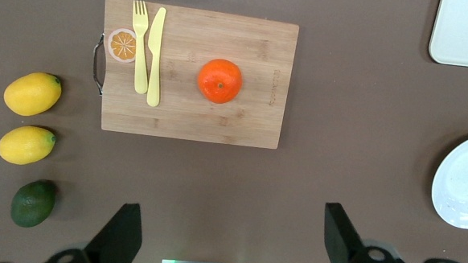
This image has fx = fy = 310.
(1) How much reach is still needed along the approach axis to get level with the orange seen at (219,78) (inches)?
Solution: That'd be 13.5 in.
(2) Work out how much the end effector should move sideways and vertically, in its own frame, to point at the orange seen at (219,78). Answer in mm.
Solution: To line the gripper up with the orange seen at (219,78) in its own frame, it should move 44 mm left and 54 mm up.
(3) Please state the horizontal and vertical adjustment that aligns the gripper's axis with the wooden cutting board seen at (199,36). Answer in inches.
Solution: The in-plane displacement from the gripper axis to the wooden cutting board seen at (199,36) amounts to 3.3 in left and 4.9 in up.
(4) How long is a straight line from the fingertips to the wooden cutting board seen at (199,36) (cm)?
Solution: Around 41.3 cm to the wooden cutting board seen at (199,36).
